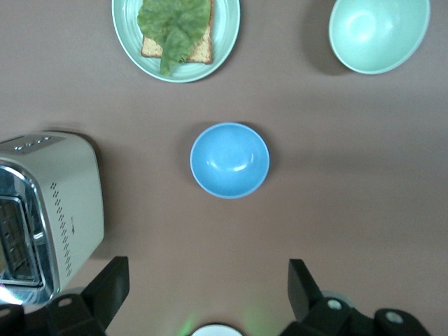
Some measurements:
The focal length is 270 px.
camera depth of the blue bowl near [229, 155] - 0.50m
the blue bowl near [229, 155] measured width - 0.14m
